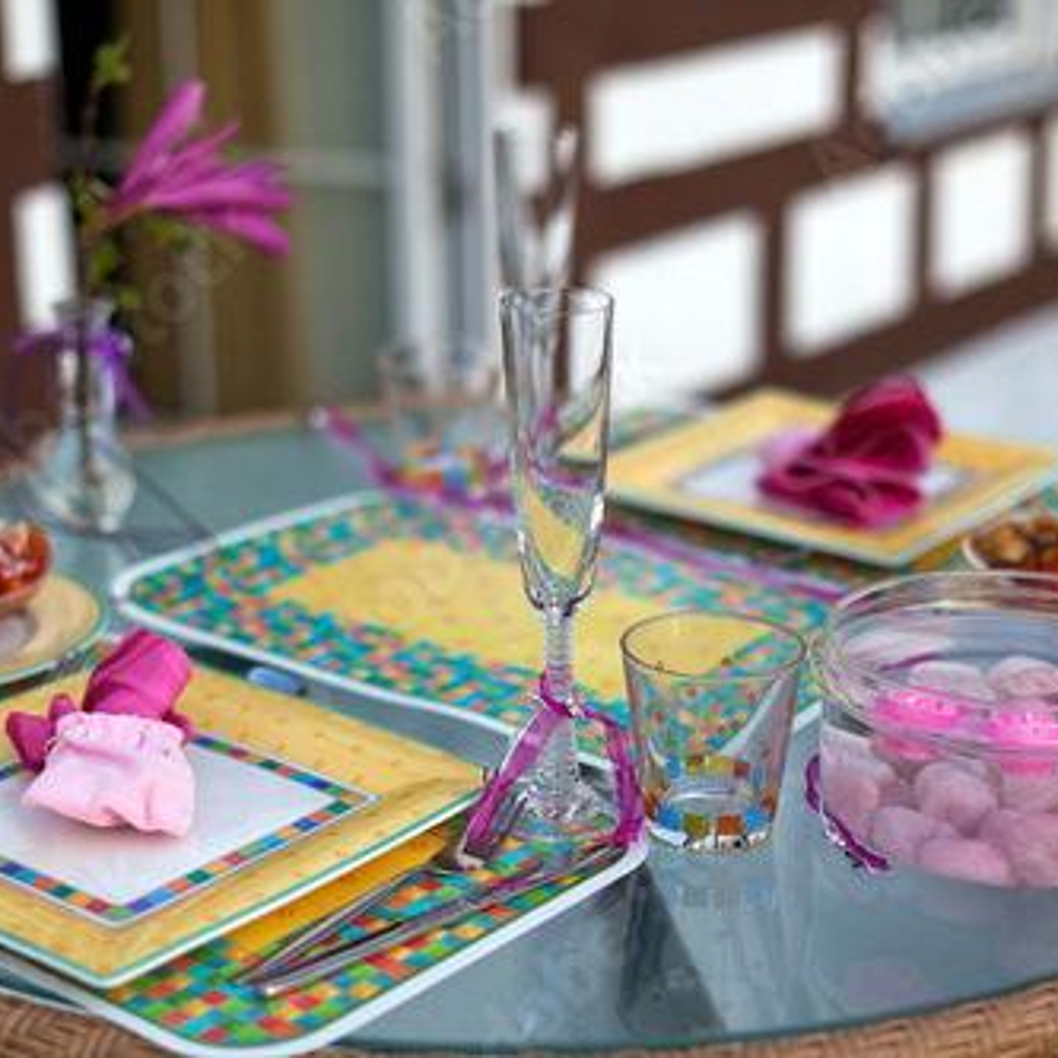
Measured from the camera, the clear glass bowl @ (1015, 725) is 1.22 meters away.
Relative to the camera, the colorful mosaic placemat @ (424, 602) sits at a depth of 1.55 meters.
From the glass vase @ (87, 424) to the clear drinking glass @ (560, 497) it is 0.46 meters.
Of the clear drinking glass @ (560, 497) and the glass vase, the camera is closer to the clear drinking glass.
